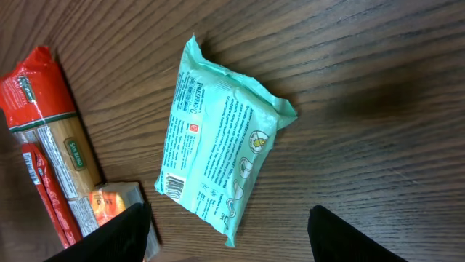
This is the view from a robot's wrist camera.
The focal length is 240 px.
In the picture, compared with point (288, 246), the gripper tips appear higher.
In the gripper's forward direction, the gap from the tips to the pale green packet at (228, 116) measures 2.0 in.
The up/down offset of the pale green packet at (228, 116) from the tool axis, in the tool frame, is 0.9 in up.
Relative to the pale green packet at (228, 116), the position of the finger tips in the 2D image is lower.
